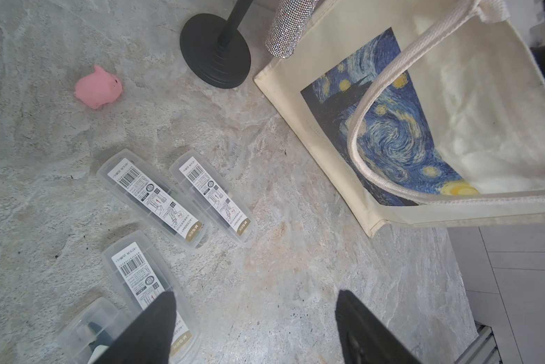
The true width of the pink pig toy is 4.2 centimetres.
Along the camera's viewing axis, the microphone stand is 34.6 centimetres out.
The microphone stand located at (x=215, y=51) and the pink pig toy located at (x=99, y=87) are 16.6 centimetres apart.
